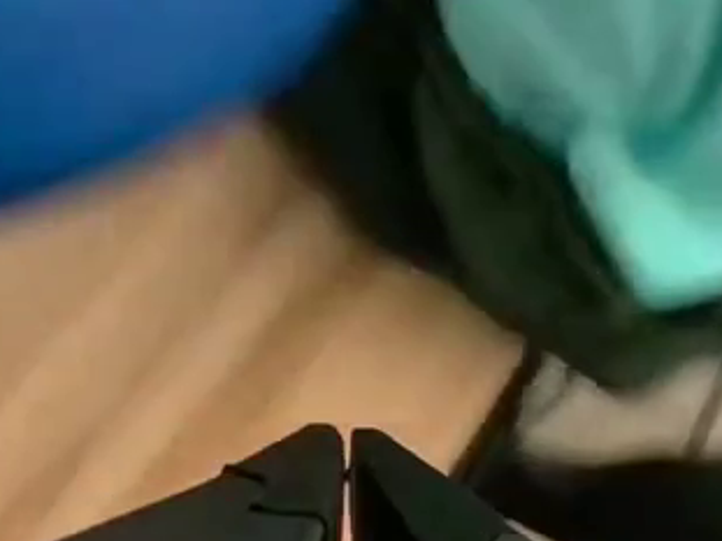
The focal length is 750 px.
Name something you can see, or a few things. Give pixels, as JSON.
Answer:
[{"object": "turquoise garment", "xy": [683, 63]}]

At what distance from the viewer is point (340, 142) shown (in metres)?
0.315

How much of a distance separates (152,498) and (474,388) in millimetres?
170

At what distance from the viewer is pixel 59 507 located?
0.251 metres

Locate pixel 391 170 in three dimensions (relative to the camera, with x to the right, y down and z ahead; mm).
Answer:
(12, -41, 325)

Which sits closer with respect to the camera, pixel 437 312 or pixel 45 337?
pixel 45 337

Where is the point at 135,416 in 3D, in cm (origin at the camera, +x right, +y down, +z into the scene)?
(-8.3, 5.4, 26.8)

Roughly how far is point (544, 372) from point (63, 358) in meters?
0.251

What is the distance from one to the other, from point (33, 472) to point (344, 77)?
191 mm

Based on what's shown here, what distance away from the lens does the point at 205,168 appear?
0.283m

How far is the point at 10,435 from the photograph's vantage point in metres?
0.241

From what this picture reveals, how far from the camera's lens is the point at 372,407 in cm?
33.6

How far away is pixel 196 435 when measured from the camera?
0.931 feet

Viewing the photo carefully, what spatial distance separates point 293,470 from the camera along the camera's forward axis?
0.085m

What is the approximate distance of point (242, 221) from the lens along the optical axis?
0.294 meters

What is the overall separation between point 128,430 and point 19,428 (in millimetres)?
40
